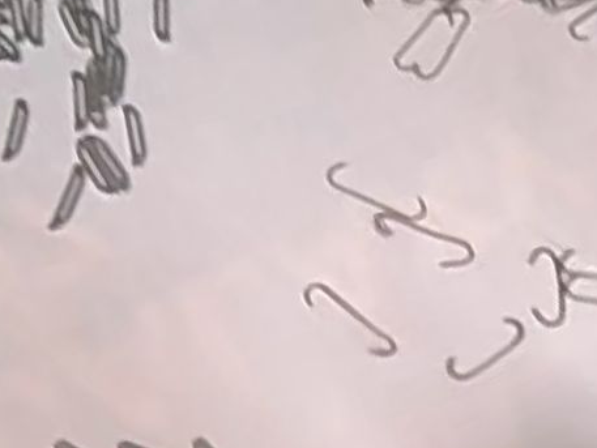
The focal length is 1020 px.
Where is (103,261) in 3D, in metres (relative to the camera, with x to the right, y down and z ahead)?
(-0.079, 0.015, 0.406)

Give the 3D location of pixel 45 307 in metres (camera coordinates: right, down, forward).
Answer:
(-0.100, 0.033, 0.396)

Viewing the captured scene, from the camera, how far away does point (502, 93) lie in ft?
1.450

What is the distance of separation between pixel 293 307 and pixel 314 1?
0.495 ft

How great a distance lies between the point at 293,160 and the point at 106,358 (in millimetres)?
114

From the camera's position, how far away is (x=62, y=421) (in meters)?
0.375

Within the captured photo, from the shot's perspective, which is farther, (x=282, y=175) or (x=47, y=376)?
(x=282, y=175)

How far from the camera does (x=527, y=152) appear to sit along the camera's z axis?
430 mm

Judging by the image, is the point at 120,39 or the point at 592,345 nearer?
the point at 592,345

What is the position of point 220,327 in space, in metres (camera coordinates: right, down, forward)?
(-0.031, 0.040, 0.394)

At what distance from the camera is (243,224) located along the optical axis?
414mm

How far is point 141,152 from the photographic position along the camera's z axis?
43.0cm

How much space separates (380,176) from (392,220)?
2.0cm

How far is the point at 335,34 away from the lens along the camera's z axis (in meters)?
0.458

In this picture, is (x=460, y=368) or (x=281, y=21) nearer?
(x=460, y=368)

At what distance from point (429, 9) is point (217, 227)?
0.144 metres

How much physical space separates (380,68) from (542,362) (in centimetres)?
14.7

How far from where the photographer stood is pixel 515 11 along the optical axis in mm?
463

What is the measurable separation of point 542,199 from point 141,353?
6.82 inches

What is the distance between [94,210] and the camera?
417 millimetres

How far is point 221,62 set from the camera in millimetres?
452
